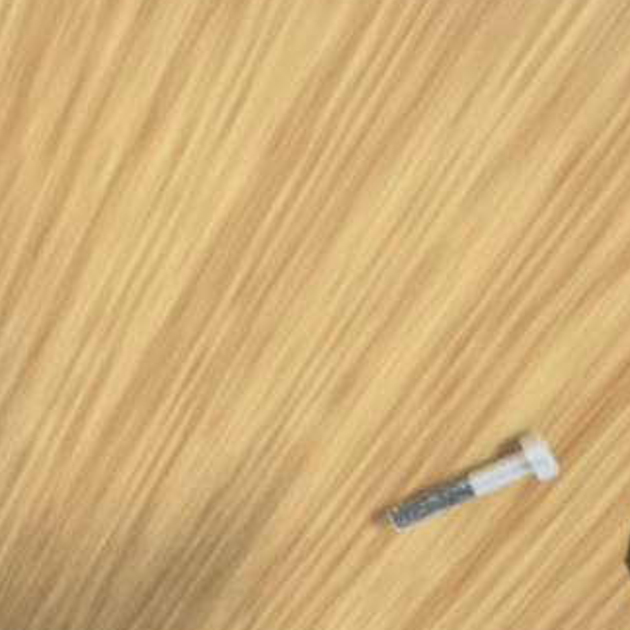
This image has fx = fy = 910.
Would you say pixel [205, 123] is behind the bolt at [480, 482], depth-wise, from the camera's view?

No

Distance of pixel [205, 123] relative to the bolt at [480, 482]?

3.6 inches

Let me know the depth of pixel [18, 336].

7.0 inches

